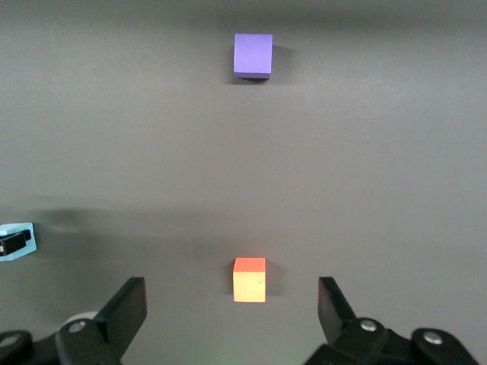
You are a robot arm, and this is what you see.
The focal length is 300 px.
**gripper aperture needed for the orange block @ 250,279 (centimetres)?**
6.2

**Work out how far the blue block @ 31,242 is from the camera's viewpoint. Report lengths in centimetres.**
60.5

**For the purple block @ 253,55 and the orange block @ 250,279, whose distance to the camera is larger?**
orange block

